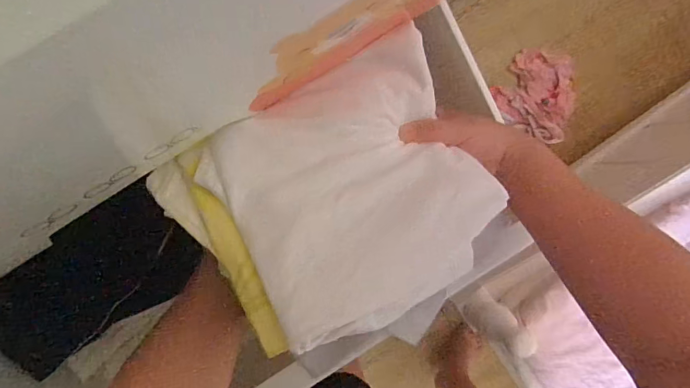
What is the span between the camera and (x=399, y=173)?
320mm

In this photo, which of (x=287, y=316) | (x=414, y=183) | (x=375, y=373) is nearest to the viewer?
(x=287, y=316)

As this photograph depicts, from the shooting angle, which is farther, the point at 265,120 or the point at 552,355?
the point at 552,355

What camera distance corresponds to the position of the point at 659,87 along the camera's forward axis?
108.7 centimetres

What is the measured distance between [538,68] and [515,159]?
88.8cm

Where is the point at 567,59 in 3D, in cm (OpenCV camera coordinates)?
(59.9, -36.3, 110.6)

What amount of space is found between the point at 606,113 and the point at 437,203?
110.9 cm

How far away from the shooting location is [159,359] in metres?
0.334

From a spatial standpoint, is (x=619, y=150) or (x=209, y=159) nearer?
(x=209, y=159)

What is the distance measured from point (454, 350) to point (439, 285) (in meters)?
0.845

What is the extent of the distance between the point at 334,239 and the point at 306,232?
2.1 cm

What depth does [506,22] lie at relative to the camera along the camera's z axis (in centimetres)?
108.3

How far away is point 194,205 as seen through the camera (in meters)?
0.317

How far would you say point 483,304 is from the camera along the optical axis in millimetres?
769

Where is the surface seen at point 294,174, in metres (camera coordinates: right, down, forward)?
(-0.039, -0.015, 0.318)

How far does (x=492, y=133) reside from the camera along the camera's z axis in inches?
14.74

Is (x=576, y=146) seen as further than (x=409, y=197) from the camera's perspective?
Yes

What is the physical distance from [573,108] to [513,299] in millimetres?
707

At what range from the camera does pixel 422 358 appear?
1.109m

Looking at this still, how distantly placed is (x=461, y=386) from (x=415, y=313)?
0.779 metres

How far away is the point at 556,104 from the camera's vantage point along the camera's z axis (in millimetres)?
1096

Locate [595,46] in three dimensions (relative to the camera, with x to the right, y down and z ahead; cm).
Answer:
(66.9, -39.4, 109.8)

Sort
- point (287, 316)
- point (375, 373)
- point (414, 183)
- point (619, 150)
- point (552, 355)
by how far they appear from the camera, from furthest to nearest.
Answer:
point (375, 373) > point (619, 150) > point (552, 355) > point (414, 183) > point (287, 316)
